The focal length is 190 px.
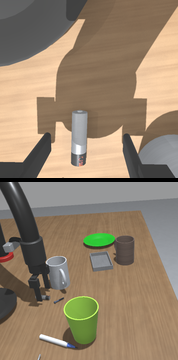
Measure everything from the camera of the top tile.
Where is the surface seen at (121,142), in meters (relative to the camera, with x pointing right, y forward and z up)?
(0.032, 0.186, -0.052)

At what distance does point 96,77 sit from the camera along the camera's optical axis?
0.590 feet

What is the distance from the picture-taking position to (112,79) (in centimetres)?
17.9

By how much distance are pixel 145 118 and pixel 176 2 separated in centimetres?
10.8

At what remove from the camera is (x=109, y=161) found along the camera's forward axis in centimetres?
19.0

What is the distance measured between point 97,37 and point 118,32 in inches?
0.79

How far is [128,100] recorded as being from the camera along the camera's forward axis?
0.181 m

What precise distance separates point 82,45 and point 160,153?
0.382 ft

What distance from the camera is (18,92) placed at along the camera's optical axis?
186 mm

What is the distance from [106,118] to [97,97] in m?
0.023

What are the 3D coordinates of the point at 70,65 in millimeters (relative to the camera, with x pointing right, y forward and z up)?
(-17, 180, 22)

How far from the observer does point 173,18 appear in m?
0.169

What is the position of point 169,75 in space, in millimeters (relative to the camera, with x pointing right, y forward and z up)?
(75, 176, 13)

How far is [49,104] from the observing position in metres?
0.186

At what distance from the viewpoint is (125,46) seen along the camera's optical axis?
17.5cm

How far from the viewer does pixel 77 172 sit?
193mm

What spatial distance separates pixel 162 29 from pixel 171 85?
5.2 cm
